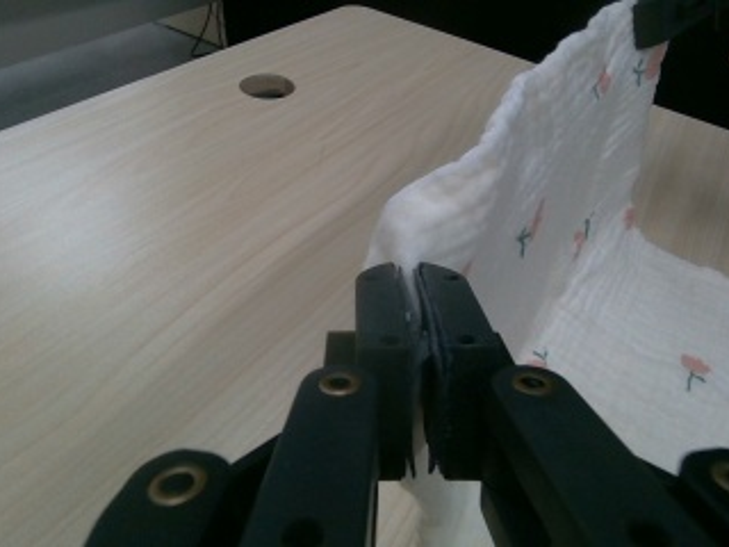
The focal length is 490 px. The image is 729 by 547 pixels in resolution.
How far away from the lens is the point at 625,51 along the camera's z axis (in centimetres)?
23.8

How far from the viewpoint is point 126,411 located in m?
0.215

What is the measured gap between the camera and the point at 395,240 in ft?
0.363

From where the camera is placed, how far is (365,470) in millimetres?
55

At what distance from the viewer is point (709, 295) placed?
12.10 inches

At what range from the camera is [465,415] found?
7.7 centimetres

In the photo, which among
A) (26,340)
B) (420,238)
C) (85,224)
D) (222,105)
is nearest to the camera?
(420,238)

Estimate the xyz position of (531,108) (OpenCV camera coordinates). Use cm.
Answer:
(5.8, -5.8, 17.2)

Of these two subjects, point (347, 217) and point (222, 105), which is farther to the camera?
point (222, 105)

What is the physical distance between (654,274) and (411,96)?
25.7cm

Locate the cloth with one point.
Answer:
(570,194)

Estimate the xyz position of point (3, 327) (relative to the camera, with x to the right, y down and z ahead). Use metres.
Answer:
(-0.178, 0.026, 0.238)

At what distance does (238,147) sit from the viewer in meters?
0.369

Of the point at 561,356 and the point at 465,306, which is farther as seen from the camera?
the point at 561,356

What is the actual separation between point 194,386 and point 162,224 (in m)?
0.119

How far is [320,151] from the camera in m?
0.375

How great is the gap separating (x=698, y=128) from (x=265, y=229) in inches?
16.89

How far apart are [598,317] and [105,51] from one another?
1.944 metres
